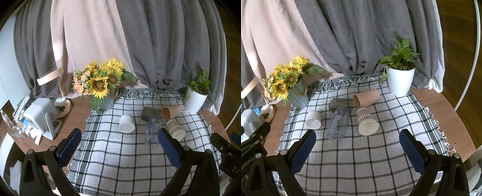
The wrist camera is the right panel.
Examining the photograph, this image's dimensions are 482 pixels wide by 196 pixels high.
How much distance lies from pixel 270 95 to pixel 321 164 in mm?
364

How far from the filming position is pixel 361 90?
58.2 cm

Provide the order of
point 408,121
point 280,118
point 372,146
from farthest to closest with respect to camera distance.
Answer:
point 280,118 → point 408,121 → point 372,146

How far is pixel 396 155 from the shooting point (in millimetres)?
294

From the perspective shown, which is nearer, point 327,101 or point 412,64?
point 412,64

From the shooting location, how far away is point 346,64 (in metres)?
0.564

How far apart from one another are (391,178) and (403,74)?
39.2cm

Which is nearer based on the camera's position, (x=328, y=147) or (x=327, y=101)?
(x=328, y=147)

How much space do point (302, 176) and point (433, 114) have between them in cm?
60.1

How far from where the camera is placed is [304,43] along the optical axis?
17.91 inches

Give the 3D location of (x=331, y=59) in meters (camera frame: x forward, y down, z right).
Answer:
(0.587, -0.237, -0.181)

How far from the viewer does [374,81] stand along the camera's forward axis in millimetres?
617

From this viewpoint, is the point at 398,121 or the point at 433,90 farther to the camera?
the point at 433,90

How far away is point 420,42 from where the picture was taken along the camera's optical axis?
0.378 m

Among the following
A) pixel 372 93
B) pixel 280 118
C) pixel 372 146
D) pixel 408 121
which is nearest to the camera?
pixel 372 146

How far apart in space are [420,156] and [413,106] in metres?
0.429

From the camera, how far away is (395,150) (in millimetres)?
310

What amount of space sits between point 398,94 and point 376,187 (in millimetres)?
421

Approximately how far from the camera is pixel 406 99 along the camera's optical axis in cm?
48.0

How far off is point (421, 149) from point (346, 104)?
0.440 meters

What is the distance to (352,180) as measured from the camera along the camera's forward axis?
24.7cm

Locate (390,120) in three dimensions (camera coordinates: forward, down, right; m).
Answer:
(0.408, 0.091, 0.118)

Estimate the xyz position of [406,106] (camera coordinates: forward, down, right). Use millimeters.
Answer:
(451, 36, 209)
